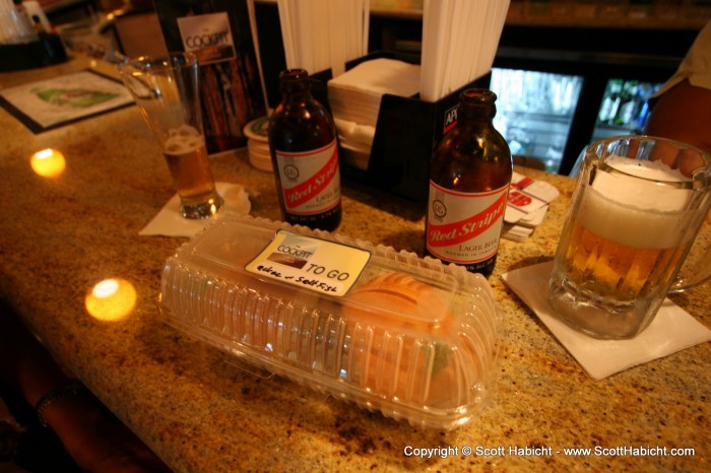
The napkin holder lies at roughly 0.501 m from the camera.
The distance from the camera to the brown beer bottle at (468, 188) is 0.399 m.
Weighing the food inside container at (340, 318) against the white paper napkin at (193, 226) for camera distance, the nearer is the food inside container.
